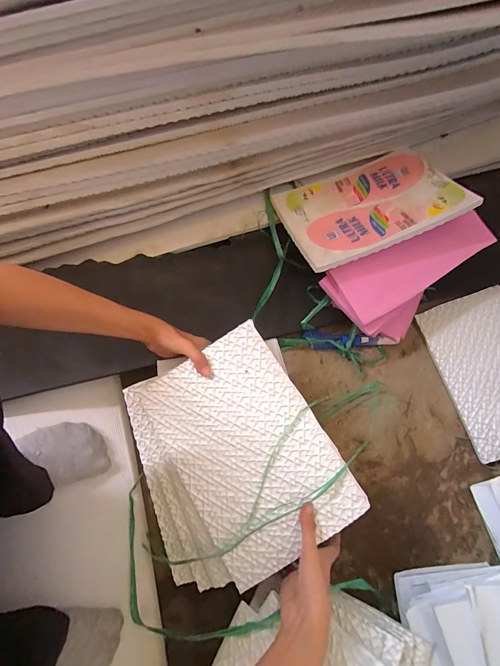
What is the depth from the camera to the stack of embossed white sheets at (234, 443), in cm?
40.7
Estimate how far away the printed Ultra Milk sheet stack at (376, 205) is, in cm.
53.1
